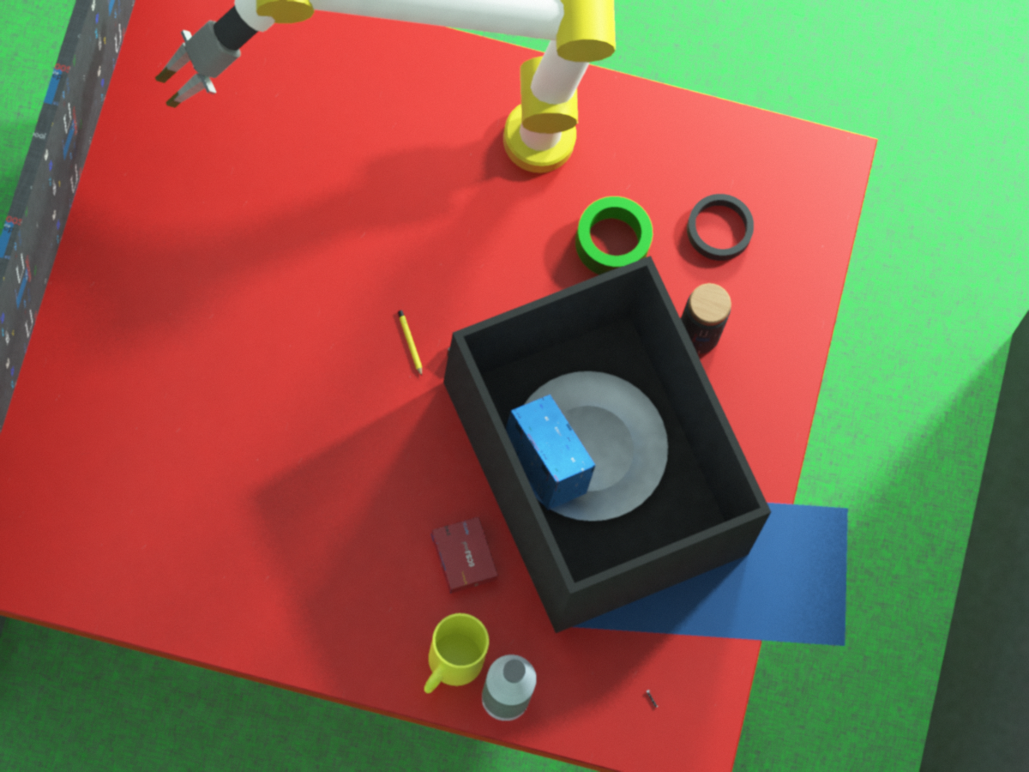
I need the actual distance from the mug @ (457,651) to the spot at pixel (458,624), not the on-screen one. Roughly 0.06 meters.
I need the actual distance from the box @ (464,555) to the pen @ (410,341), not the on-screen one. Roughly 0.33 meters.
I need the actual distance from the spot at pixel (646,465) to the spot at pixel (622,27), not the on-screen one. Roughly 1.18 meters.
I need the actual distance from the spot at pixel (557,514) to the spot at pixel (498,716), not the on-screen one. Roughly 0.31 meters.
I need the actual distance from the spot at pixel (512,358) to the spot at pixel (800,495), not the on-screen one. Roughly 0.85 meters.
